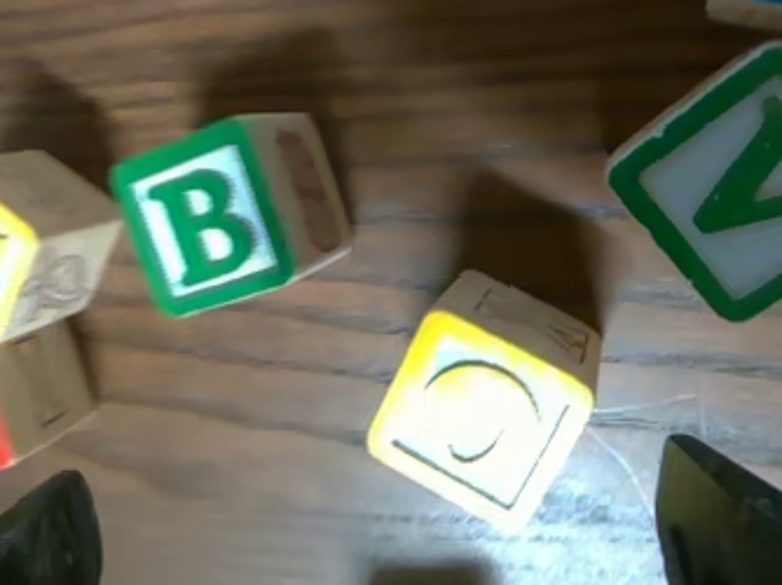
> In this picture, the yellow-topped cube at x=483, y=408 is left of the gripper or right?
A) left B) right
B) right
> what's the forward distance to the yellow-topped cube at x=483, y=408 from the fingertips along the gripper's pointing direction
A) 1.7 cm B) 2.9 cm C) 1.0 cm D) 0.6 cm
B) 2.9 cm
